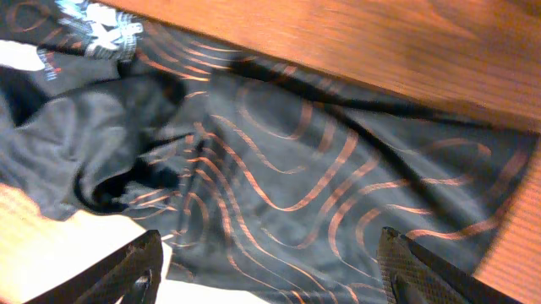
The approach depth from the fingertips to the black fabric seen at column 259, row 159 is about 10.5 centimetres.
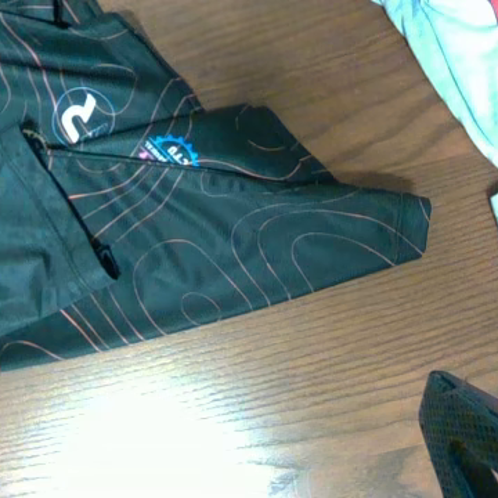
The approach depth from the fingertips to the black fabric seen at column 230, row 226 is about 21.3 centimetres.
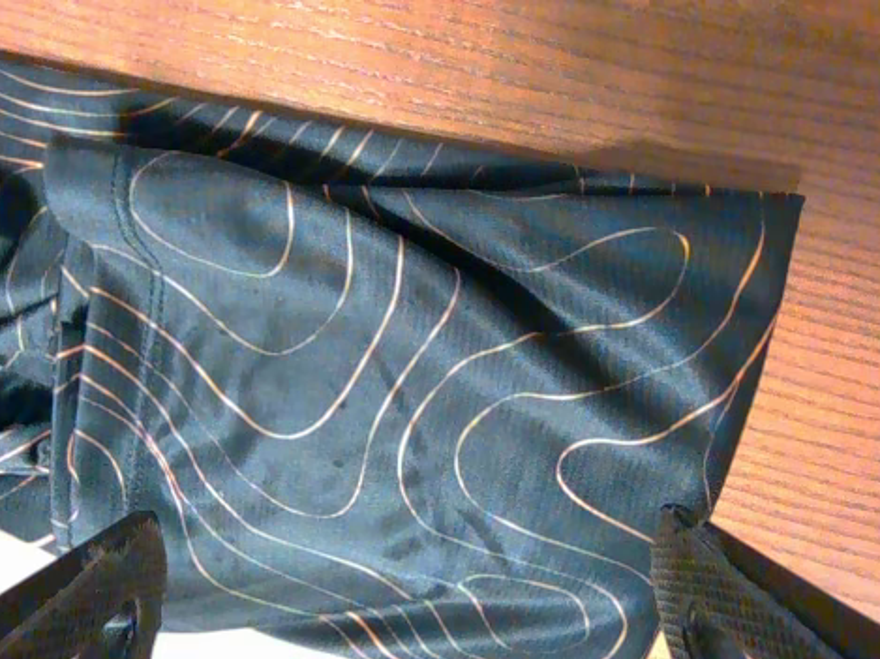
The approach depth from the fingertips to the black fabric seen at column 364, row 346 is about 9.1 centimetres.
